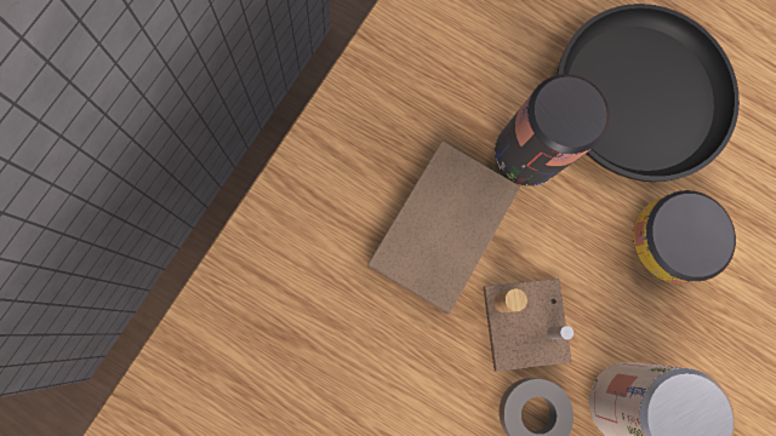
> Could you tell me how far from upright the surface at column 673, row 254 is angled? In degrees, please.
90
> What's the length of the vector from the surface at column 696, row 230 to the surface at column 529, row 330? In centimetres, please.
18
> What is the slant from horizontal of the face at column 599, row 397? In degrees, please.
90
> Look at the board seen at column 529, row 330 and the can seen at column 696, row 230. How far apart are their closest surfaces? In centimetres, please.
8
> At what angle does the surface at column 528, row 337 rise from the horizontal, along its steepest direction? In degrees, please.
0
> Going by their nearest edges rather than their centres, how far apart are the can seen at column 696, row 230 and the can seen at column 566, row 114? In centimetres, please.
9
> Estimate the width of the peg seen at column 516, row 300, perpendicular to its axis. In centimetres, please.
2
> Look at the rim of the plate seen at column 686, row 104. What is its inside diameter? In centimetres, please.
17
